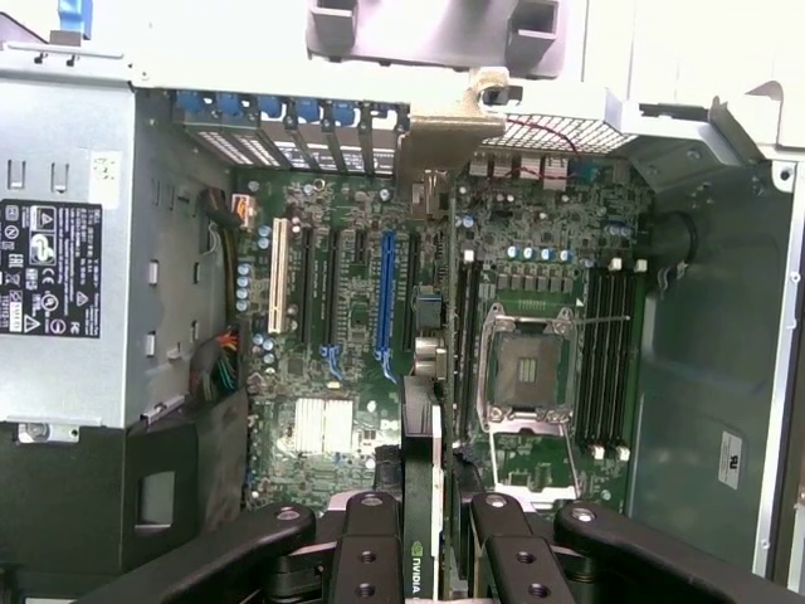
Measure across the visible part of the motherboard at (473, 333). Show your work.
Real size: about 30.6 cm
Opposite edges: (250, 331), (639, 336)
Size in pixels = sqrt((639 - 250)^2 + (336 - 331)^2) = 389 px
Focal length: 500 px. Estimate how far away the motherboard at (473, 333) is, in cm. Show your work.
Depth = focal length * real size / size in pixels = 500 * 30.6 / 389 = 39.3 cm
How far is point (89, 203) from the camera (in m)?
0.232
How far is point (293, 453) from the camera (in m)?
0.389
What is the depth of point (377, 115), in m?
0.271
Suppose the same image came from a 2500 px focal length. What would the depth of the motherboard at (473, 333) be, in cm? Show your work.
Depth = focal length * real size / size in pixels = 2500 * 30.6 / 389 = 196.7 cm
